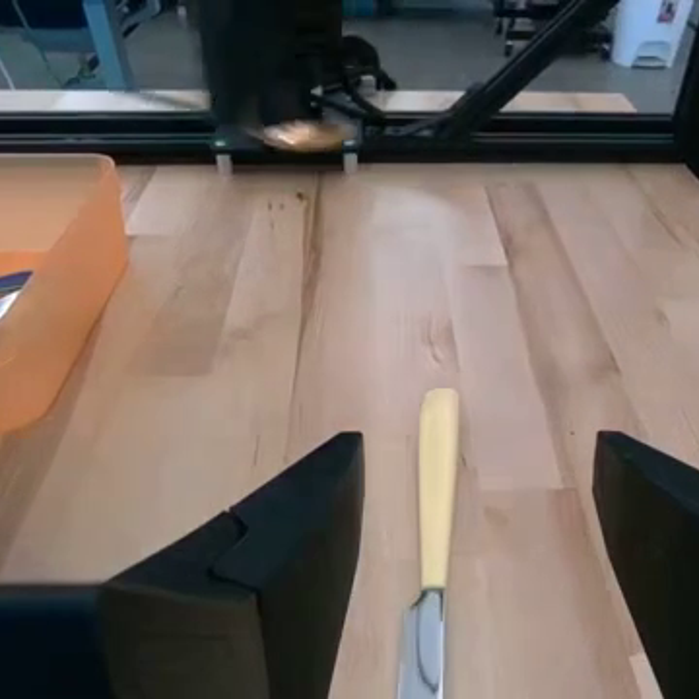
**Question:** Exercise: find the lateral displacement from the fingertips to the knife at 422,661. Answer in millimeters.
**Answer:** Probably 11 mm to the left.

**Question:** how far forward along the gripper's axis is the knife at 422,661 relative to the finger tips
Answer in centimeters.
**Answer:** About 8.2 cm, forward only.

